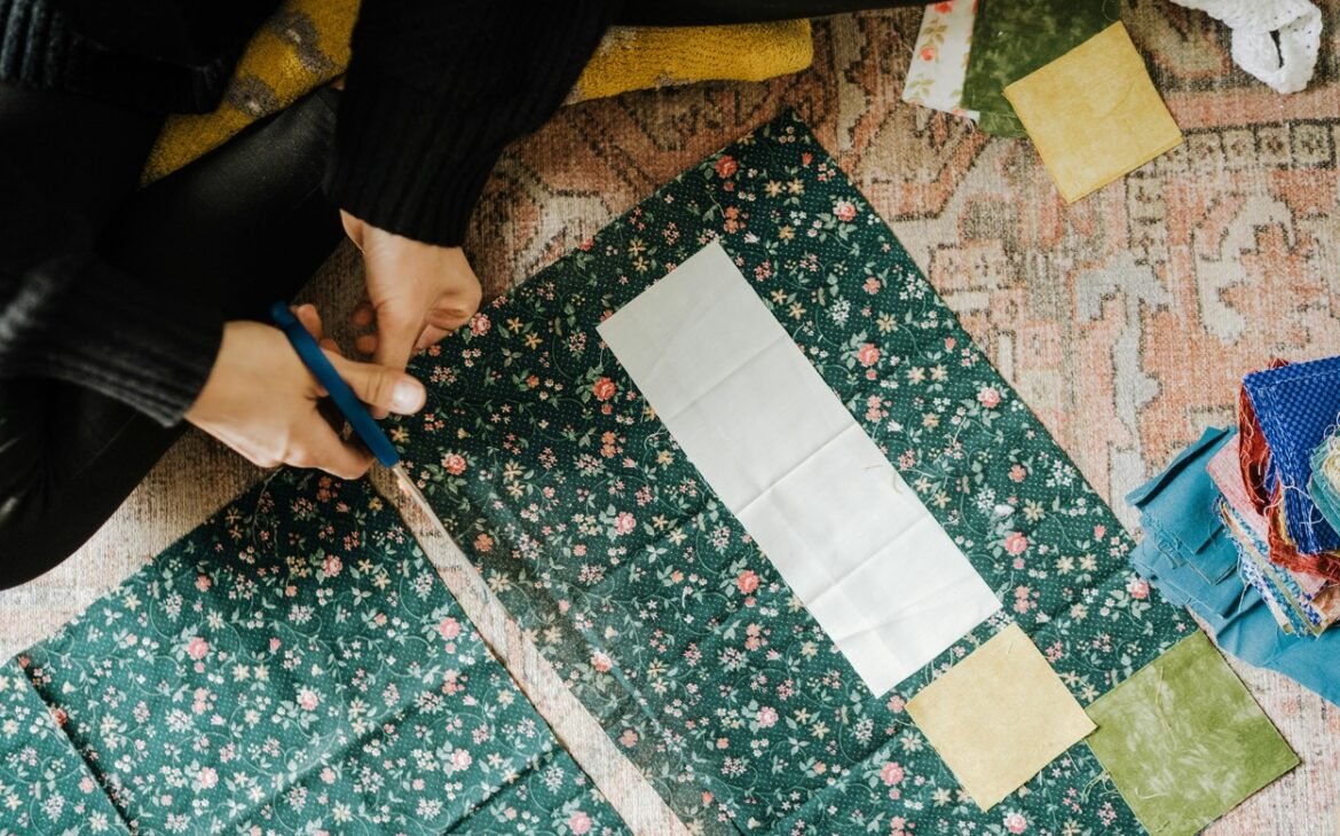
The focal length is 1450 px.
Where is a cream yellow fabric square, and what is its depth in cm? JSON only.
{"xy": [999, 717], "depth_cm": 104.8}
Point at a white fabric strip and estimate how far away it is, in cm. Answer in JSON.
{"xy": [796, 470], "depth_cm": 105.9}
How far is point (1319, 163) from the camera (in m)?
1.081
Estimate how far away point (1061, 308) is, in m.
1.078
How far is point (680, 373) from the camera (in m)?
1.063
